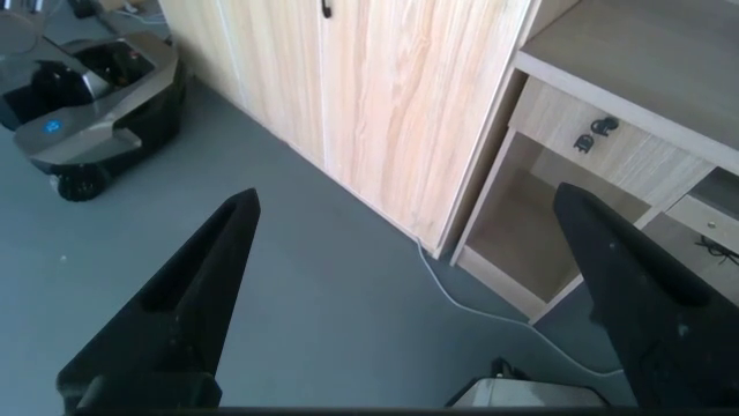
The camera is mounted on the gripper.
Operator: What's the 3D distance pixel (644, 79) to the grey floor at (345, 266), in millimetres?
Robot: 794
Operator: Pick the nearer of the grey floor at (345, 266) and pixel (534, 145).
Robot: pixel (534, 145)
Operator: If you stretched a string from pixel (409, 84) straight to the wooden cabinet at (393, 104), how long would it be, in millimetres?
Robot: 70
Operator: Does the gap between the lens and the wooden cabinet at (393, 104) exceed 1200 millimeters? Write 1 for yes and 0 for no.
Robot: 0
